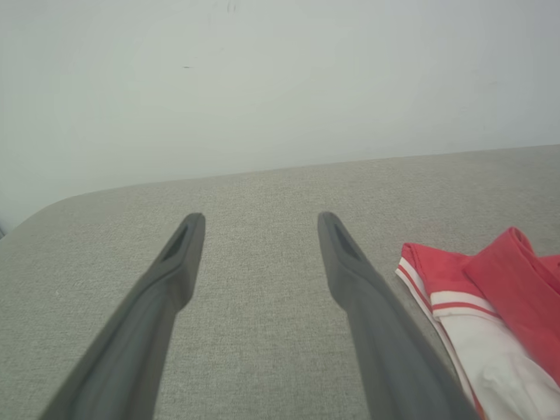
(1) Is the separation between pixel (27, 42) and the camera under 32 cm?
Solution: No
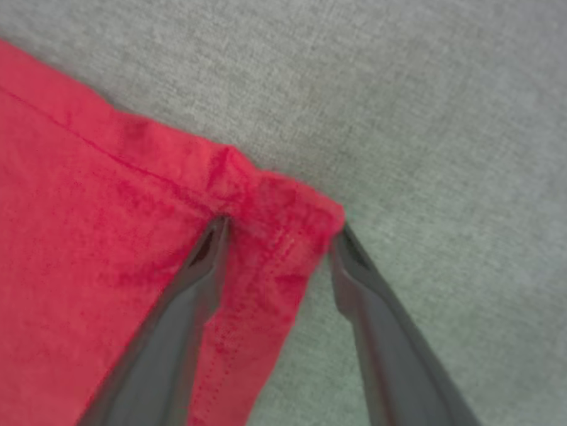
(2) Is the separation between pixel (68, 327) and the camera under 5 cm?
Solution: No
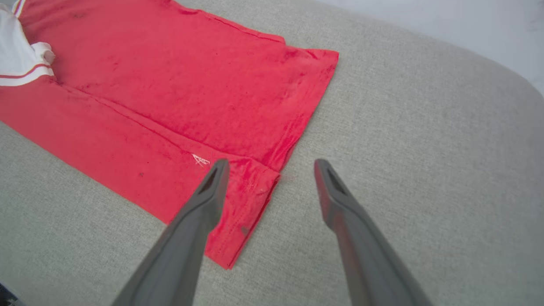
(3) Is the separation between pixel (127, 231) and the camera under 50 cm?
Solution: Yes
